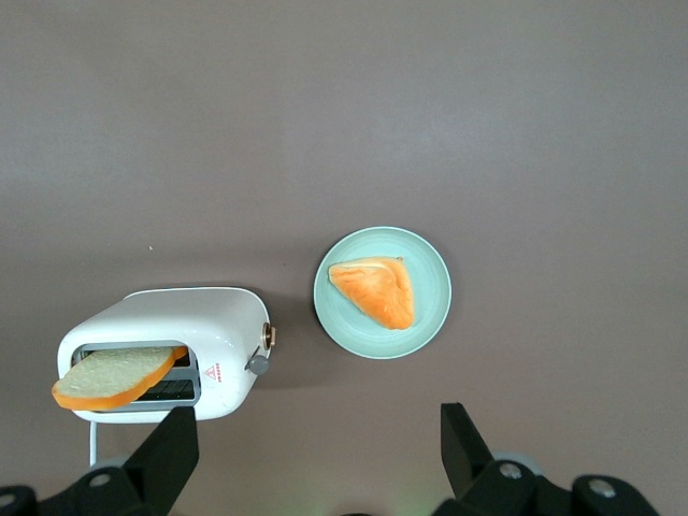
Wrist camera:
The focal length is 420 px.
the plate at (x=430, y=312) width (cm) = 20
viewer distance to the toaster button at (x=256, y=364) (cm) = 50
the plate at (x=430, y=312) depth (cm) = 62
